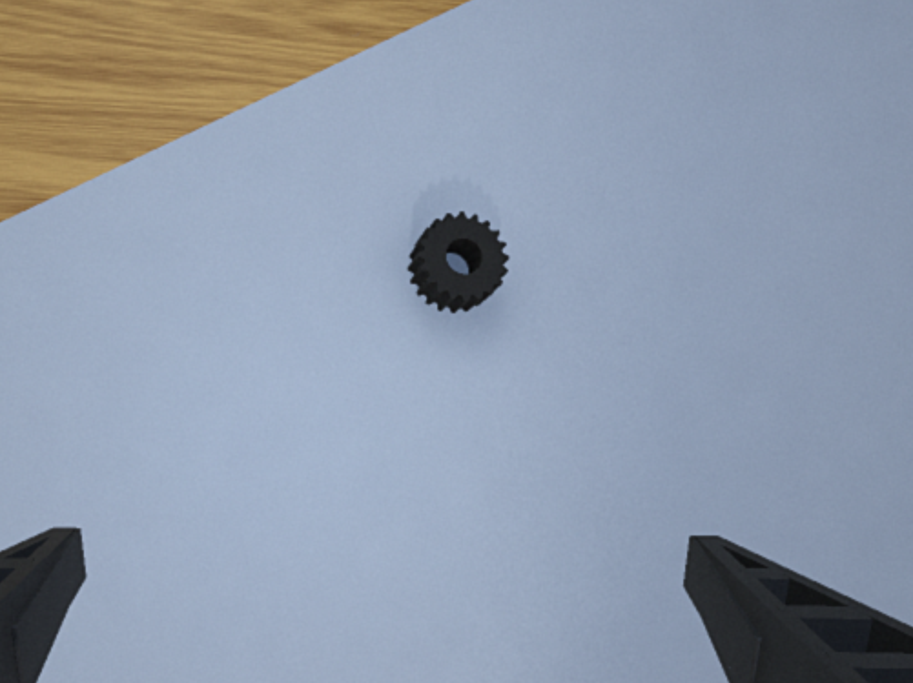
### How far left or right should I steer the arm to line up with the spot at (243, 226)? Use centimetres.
Probably 4.9cm to the left.

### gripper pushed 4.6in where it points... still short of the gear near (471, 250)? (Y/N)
Y

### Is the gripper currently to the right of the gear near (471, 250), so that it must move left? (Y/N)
N

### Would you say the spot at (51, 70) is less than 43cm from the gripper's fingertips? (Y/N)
Y

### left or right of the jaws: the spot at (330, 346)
Easy: left.

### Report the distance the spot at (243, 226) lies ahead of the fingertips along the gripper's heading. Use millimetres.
Approx. 178mm.

